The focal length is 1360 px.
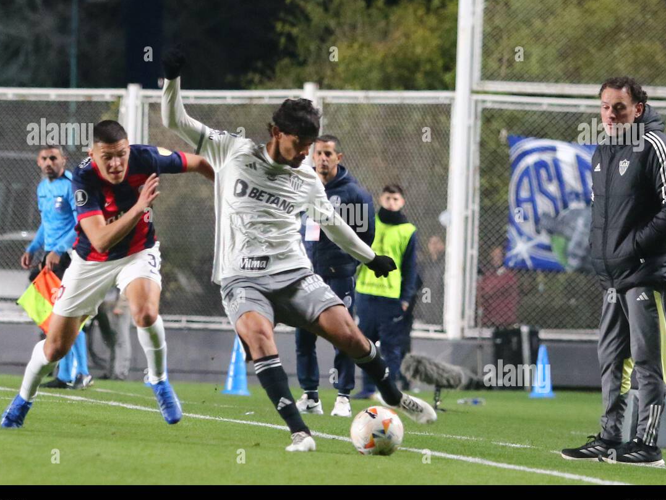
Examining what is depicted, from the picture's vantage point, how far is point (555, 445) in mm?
10012

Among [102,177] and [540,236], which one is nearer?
[102,177]

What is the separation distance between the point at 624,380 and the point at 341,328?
76.4 inches

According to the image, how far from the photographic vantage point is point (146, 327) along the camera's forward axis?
30.4 ft

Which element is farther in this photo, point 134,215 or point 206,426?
point 206,426

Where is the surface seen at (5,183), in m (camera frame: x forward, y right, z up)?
(17.45, -4.20, 0.85)

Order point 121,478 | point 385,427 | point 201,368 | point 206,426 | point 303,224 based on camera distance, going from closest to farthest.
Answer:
point 121,478, point 385,427, point 206,426, point 303,224, point 201,368

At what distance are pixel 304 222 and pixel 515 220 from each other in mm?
5147

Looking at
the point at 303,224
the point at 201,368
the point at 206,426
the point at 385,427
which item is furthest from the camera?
the point at 201,368

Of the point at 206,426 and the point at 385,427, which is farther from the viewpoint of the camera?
the point at 206,426

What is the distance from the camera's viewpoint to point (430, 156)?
17.1m

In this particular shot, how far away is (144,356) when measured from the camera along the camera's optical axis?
1652 centimetres

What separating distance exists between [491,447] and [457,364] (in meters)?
6.85

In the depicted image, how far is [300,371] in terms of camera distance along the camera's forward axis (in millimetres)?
11989

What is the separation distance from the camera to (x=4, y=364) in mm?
16276

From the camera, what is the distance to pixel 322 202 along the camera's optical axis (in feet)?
28.1

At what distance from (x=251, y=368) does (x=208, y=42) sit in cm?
2609

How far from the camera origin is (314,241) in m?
12.0

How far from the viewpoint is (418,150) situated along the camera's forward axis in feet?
55.9

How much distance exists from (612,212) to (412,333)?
8.24 meters

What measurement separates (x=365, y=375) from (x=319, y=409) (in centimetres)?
265

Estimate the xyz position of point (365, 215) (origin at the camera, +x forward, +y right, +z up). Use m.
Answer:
(11.80, 0.28, 0.30)

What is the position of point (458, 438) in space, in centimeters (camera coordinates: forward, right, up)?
(1014, 93, -140)
